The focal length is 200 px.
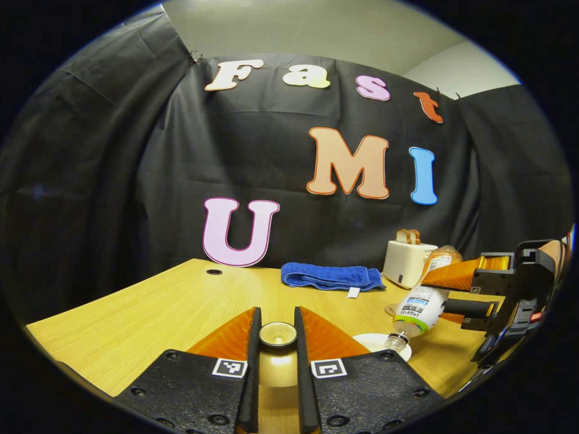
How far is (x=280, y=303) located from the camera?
427mm

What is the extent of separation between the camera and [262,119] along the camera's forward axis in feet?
2.570

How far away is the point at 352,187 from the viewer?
30.58 inches

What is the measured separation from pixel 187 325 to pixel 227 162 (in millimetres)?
744

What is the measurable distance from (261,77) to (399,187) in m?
0.923

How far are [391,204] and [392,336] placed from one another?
744 mm

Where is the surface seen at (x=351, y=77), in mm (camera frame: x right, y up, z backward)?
(354, 876, -795)

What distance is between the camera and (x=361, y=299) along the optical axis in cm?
47.8

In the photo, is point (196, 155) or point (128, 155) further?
point (196, 155)

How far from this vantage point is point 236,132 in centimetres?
79.7

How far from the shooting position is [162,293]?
1.175 ft

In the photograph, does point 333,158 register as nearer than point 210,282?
No

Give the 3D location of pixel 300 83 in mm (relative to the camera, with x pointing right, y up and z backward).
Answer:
(66, 751, -777)

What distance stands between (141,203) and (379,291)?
951 mm

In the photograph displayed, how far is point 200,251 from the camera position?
2.524 ft

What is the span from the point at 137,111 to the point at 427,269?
1.079m

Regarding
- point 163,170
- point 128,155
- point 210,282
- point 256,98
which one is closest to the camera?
point 210,282

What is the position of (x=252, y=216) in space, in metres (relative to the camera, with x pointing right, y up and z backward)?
(-0.153, 0.003, -0.805)

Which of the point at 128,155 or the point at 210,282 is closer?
the point at 210,282

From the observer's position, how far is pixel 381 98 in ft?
2.596

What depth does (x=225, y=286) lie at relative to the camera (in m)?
0.489

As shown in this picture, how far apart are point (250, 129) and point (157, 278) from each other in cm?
75.6

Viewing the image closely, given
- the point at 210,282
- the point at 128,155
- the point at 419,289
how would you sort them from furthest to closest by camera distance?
the point at 128,155 → the point at 210,282 → the point at 419,289
